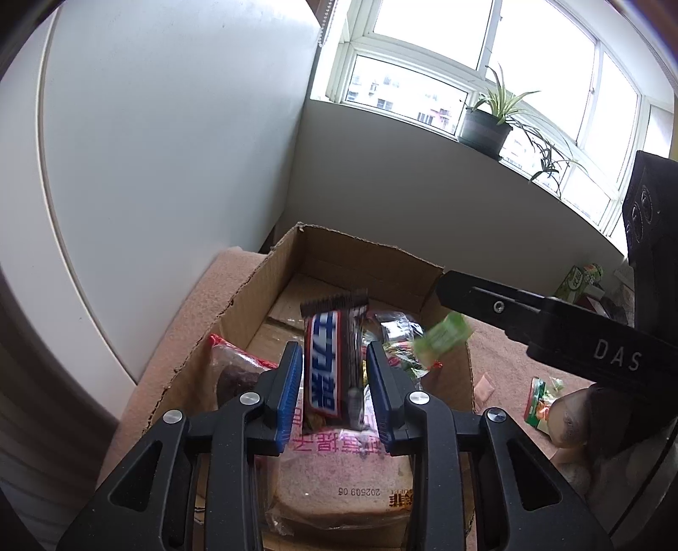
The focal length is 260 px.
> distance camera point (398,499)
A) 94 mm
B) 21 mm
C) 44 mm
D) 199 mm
A)
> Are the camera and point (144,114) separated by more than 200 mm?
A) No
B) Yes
A)
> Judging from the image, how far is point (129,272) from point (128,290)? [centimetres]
1.3 cm
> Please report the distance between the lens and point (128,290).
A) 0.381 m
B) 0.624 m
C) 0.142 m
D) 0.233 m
C)
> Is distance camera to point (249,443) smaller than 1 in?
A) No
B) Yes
A)
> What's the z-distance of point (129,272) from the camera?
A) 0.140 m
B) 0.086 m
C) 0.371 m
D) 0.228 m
A)
